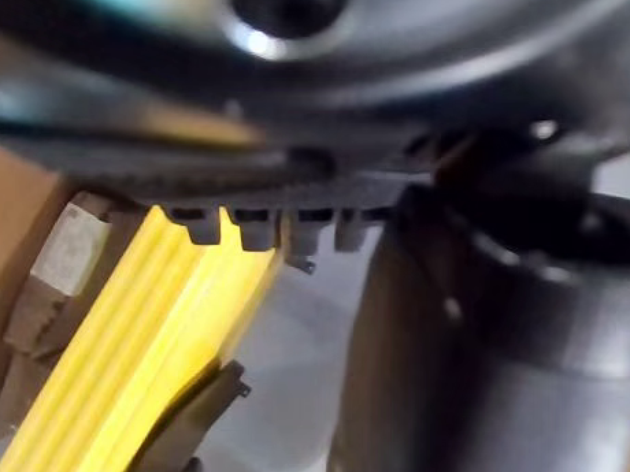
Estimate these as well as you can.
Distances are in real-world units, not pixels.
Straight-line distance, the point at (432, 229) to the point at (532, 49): 0.021 metres.
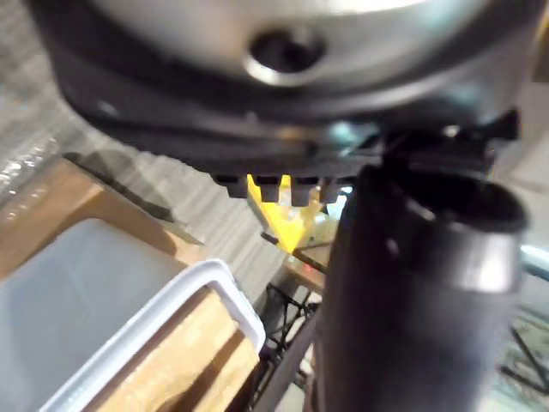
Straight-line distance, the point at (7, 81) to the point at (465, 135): 0.797 metres.
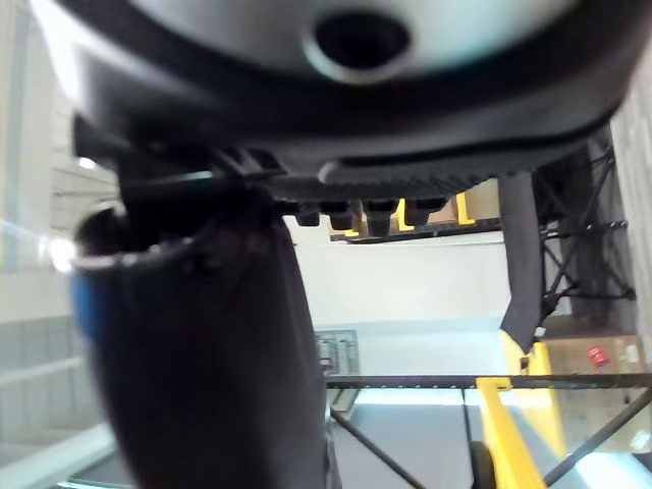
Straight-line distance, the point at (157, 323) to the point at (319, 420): 0.048 metres.
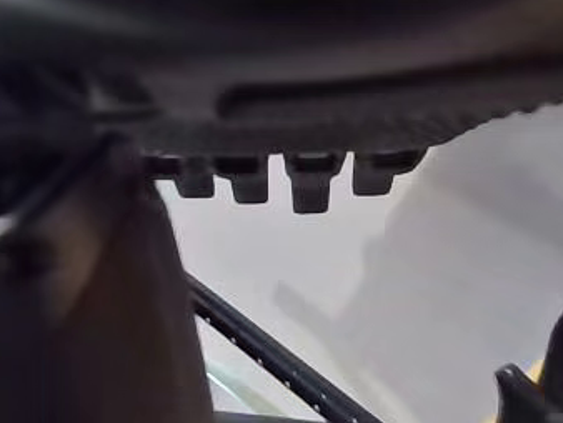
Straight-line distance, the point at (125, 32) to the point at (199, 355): 0.048 metres.
